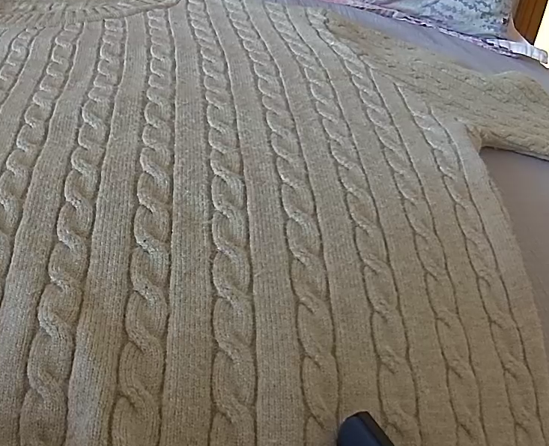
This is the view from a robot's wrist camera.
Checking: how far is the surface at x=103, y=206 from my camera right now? 5.7in
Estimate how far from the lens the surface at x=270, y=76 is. 8.8in
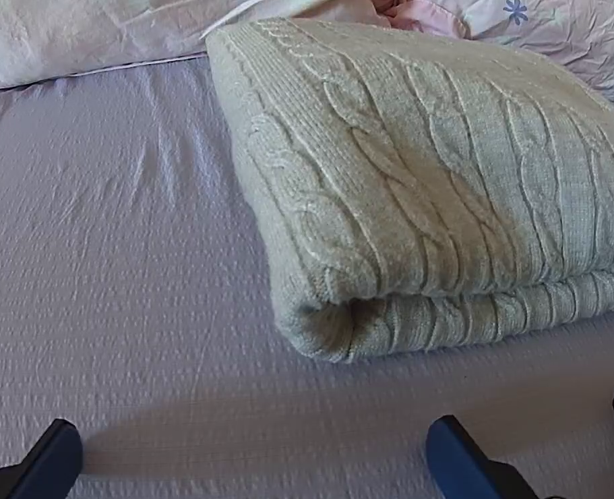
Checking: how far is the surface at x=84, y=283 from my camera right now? 4.9in
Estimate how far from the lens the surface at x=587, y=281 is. 5.2in
